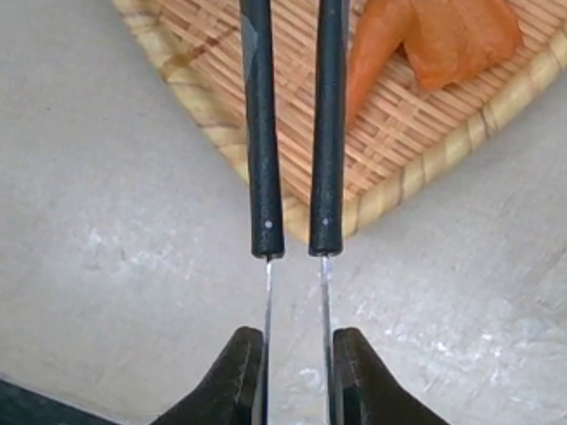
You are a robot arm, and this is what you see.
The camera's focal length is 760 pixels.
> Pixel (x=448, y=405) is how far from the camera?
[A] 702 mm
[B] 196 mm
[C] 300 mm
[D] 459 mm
[C]
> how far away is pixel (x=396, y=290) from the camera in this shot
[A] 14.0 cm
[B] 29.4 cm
[B]
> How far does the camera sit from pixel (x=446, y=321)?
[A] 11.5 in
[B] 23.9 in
[A]
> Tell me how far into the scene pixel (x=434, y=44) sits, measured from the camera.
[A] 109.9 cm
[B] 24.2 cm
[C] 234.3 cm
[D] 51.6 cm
[B]
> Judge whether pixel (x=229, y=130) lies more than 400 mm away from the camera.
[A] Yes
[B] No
[B]
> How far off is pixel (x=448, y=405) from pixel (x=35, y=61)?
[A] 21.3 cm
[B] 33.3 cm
[A]
